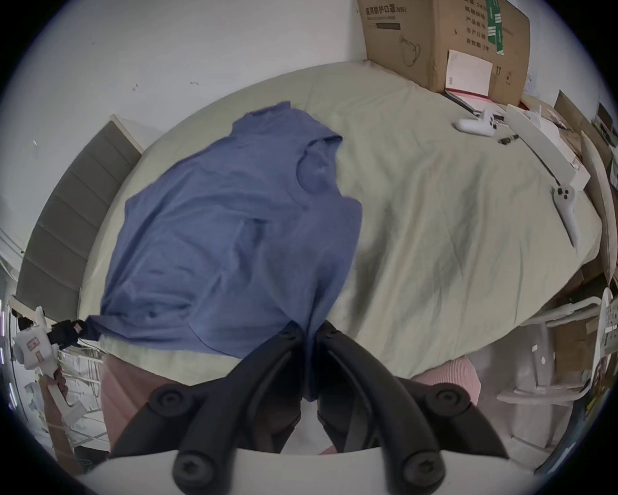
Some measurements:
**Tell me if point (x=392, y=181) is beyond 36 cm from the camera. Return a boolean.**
False

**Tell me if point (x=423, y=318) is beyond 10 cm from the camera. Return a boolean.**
True

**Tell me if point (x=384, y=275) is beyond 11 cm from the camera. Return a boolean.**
True

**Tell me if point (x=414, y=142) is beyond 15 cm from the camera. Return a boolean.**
True

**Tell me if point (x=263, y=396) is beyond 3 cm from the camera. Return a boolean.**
True

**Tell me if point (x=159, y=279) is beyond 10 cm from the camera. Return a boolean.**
True

